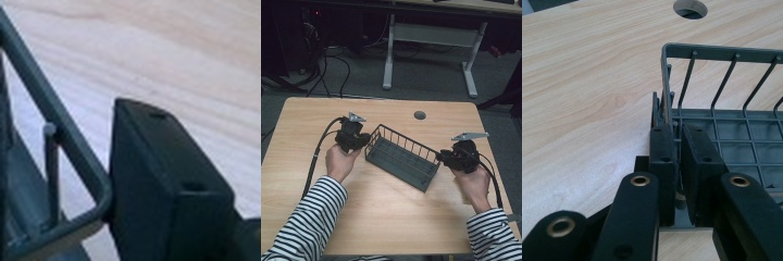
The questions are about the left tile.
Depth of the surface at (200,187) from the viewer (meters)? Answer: 0.082 m
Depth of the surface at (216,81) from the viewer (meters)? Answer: 0.238 m
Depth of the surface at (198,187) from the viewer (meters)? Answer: 0.082 m
